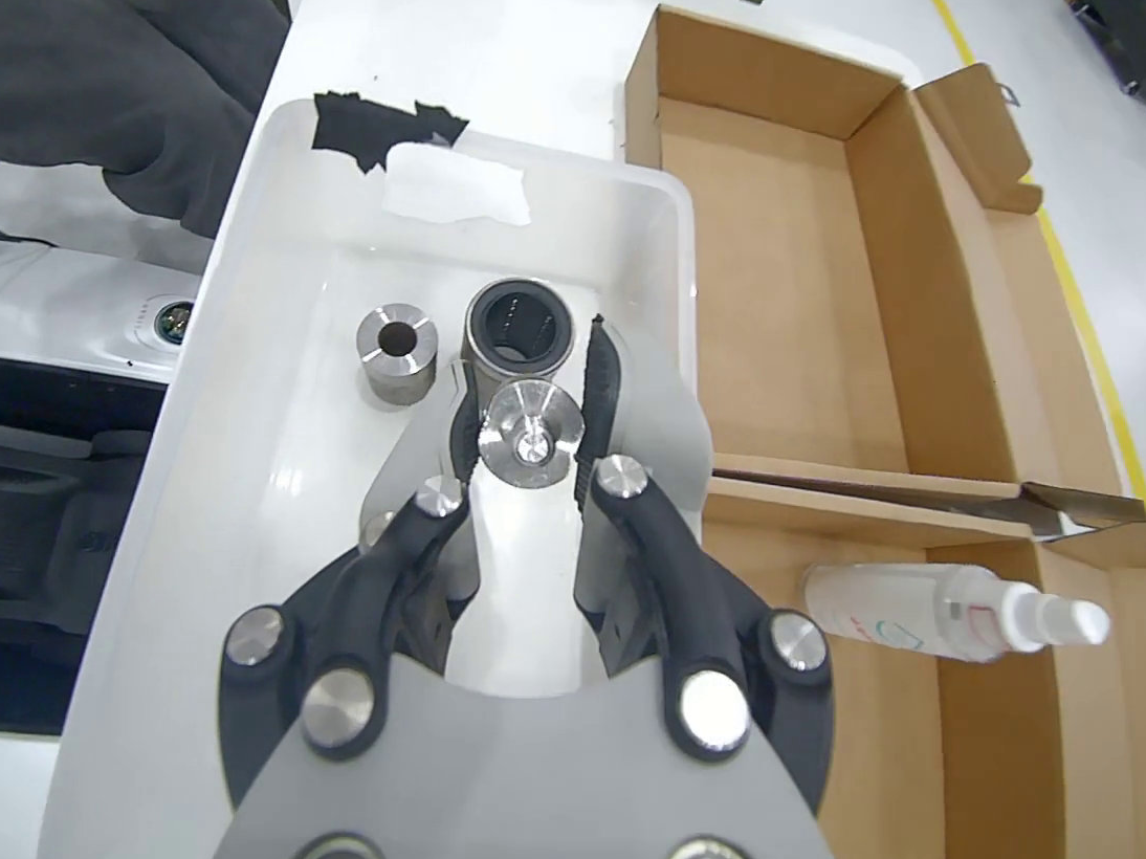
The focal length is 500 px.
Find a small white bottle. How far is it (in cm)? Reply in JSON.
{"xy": [964, 613], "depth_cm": 19.2}
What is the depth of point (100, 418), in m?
0.519
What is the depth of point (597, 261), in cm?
30.9
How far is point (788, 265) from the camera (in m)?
0.369
